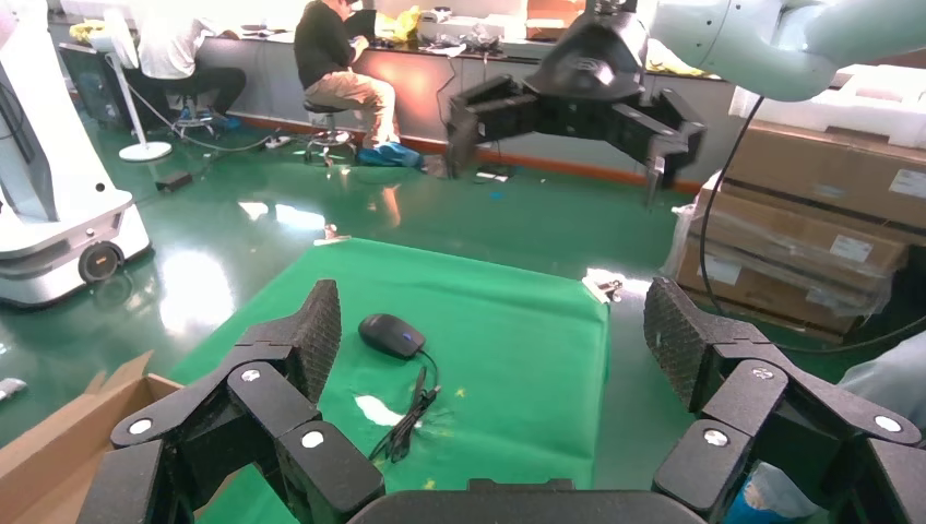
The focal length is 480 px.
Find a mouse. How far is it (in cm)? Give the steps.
Location: (387, 333)
Edge pixels: (362, 321), (420, 350)
Apparent size = sqrt((420 - 362)^2 + (350 - 321)^2) = 65 px
True size ≈ 9.9 cm
Depth = focal length * true size / apparent size = 480 * 9.9 / 65 = 73.1 cm
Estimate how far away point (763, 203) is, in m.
1.769
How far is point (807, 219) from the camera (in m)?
1.706
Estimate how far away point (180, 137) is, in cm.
381.8
